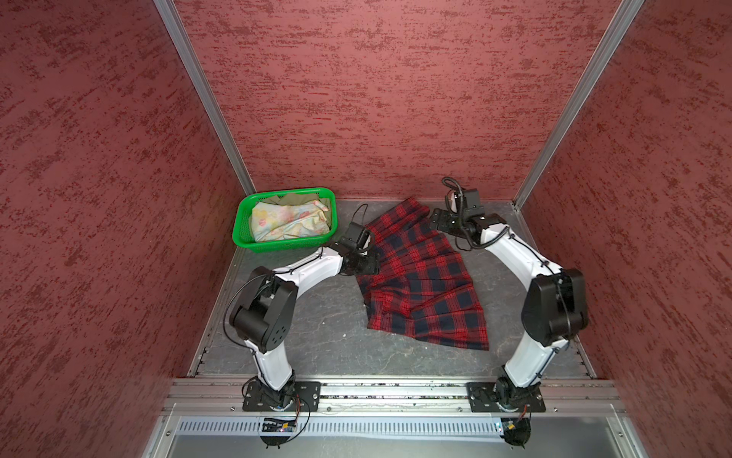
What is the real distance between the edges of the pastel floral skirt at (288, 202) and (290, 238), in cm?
16.5
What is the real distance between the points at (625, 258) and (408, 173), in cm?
74.5
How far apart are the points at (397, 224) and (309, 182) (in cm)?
43.7
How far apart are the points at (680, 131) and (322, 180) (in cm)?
107.1
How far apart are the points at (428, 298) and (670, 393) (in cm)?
59.2
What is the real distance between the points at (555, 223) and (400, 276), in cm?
62.2
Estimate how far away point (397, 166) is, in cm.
112.3
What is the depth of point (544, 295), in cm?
48.3
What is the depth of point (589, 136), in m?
0.875
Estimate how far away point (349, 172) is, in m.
1.152
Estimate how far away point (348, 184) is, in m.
1.214
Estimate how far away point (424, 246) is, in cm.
104.8
